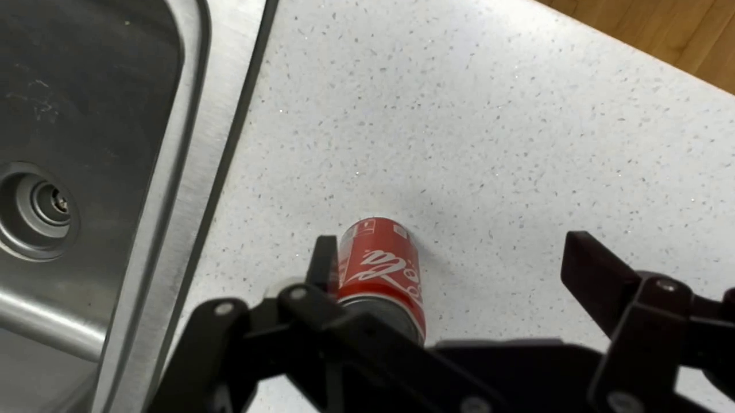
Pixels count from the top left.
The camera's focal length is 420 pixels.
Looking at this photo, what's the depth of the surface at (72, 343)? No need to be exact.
0.44 m
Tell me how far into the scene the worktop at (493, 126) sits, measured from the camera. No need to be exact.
0.28 m
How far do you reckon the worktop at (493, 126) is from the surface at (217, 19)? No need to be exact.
0.19 m
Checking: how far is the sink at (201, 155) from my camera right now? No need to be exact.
0.29 m
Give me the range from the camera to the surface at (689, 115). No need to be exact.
0.28 m
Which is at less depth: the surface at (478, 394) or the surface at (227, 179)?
The surface at (478, 394)
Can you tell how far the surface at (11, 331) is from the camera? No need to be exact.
0.44 m
